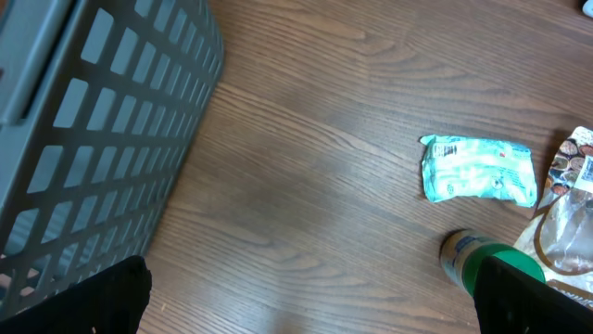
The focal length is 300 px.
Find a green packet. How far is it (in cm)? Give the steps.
Location: (473, 166)
Opposite edges: (477, 196), (480, 139)
Size in pixels = sqrt((480 - 477)^2 + (196 - 139)^2) = 57 px
Physical size ≈ 6.6 cm
Distance = focal length * physical size / size in pixels = 300 * 6.6 / 57 = 34.7 cm
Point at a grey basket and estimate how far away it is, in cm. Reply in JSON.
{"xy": [97, 137], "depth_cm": 18.0}
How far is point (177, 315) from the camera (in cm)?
40.1
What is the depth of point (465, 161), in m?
0.340
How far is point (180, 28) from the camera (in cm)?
22.3
